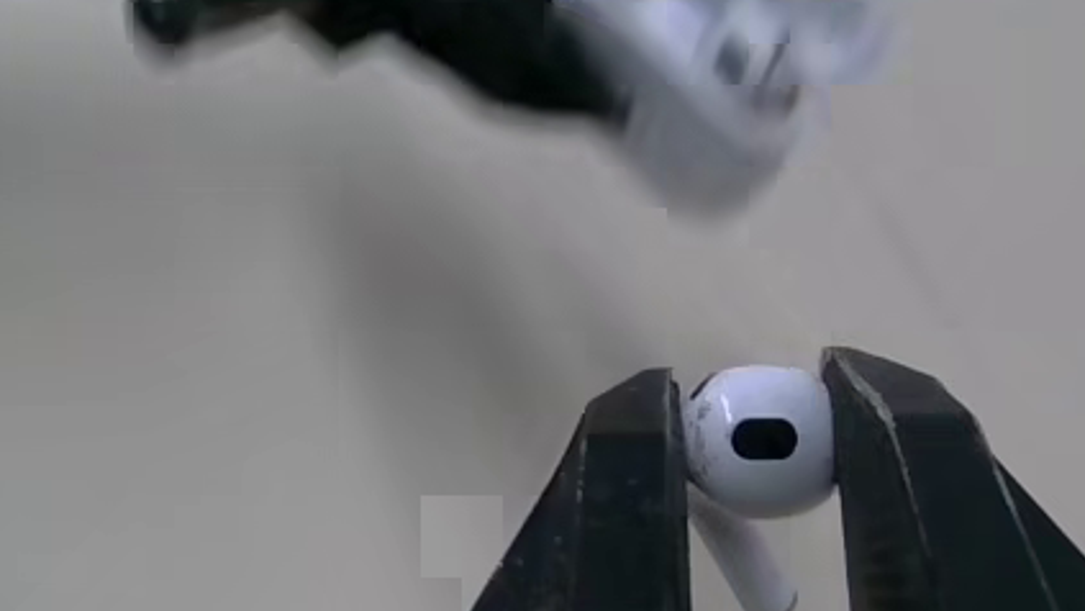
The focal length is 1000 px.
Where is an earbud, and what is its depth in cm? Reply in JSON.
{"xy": [760, 419], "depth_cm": 9.3}
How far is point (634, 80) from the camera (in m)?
0.189
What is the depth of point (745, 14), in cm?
18.3
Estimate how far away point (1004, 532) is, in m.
0.067
